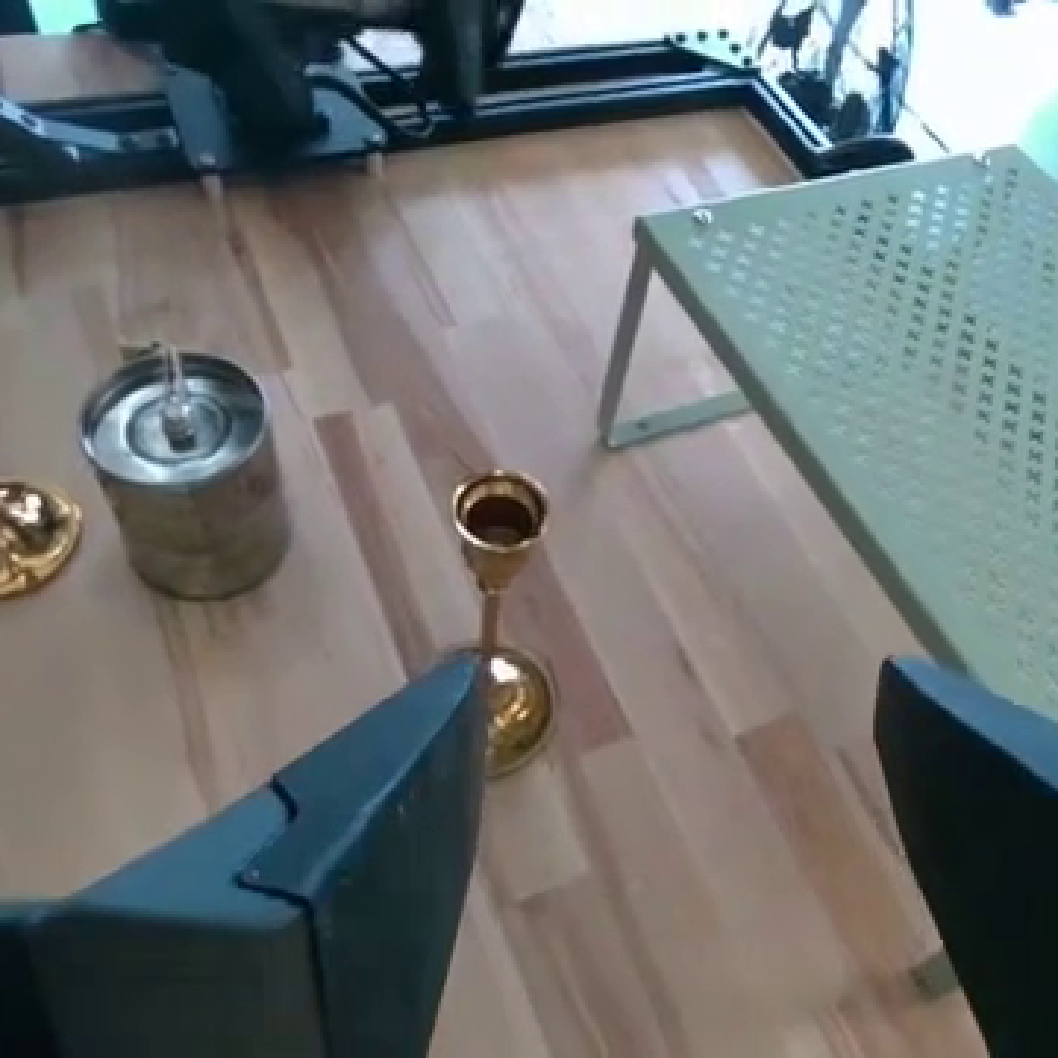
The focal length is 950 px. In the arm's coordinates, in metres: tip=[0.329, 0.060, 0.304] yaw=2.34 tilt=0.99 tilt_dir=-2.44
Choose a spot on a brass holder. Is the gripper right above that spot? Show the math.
Brass holder: pixel (7, 530)
Going straight down, the gripper lands at: (562, 1055)
Error right in the image ≈ -0.264 m
Error up in the image ≈ 0.204 m
Image right, in the arm's axes = (cos(yaw), sin(yaw)) = (cos(2.34), sin(2.34)) = (-0.696, 0.718)
Image up, in the arm's axes = (-sin(yaw), cos(yaw)) = (-0.718, -0.696)
Move = error right × image right + error up × image up = -0.264 × (-0.696, 0.718) + 0.204 × (-0.718, -0.696) = (0.037, -0.332) m
Goal = tip + move = (0.329, 0.060) + (0.037, -0.332) = (0.366, -0.272) m
Distance to move = √(0.037² + (-0.332)²) = 0.334 m
Lined up (within 0.02 m)? 0.334 ≥ 0.02, so no
